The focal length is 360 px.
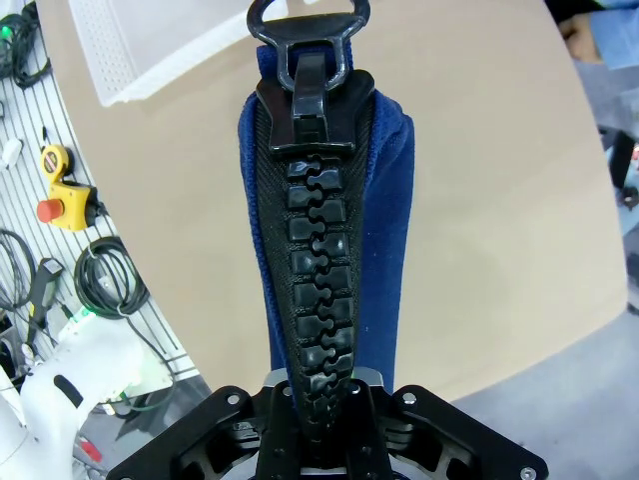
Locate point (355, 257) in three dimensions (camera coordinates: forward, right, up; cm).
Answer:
(8.4, 0.8, -0.3)

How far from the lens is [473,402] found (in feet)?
4.90

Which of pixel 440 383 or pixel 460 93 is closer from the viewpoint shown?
pixel 460 93

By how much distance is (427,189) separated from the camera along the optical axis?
36.9 cm

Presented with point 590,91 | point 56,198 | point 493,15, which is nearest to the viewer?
point 493,15

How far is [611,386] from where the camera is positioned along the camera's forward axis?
142.7cm

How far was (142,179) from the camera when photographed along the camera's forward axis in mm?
395

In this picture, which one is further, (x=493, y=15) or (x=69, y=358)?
(x=69, y=358)

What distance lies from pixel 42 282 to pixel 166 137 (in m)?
0.46

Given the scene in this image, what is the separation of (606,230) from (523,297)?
145 mm

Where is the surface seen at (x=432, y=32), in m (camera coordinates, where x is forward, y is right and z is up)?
(0.322, 0.118, 0.224)

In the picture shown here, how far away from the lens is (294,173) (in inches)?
3.14

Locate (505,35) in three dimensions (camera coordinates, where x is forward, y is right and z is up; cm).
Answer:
(31.2, 20.2, 23.0)

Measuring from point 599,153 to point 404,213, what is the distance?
0.37 metres

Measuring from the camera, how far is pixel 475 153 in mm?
353

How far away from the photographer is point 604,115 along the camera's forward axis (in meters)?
1.12

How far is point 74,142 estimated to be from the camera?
1.737 feet

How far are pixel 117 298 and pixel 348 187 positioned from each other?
638mm

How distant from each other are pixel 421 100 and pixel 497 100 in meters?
0.09

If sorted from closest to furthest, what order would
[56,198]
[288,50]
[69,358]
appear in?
1. [288,50]
2. [69,358]
3. [56,198]

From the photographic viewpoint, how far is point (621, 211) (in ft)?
2.55

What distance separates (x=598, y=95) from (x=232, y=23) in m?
1.54

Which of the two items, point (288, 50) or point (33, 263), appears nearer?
point (288, 50)
